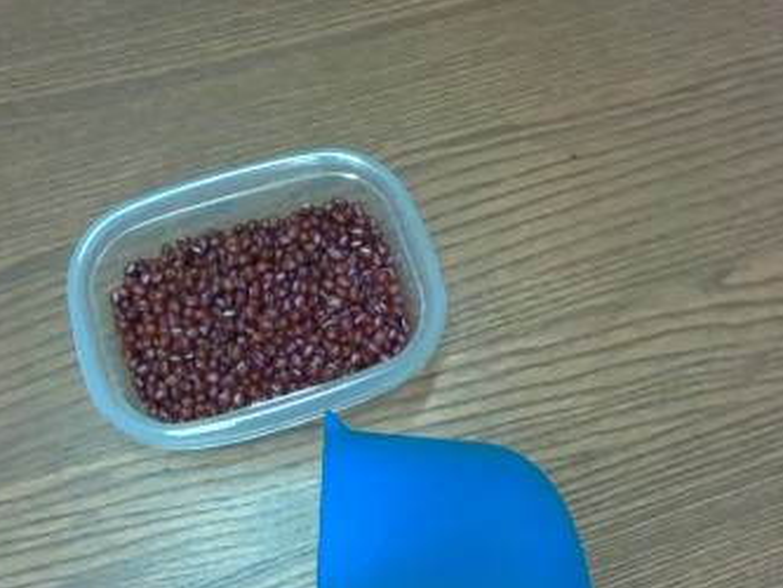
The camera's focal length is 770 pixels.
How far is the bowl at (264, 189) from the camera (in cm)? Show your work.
Actual size ~ 16.1 cm
Edge pixels: (78, 352), (432, 246)
Size in pixels = sqrt((432 - 78)**2 + (352 - 246)**2) = 370 px
Distance from the camera = focal length * actual size / size in pixels = 770 * 16.1 / 370 = 33.5 cm
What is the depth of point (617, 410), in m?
0.40
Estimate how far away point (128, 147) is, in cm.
43.1
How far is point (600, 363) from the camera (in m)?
0.41
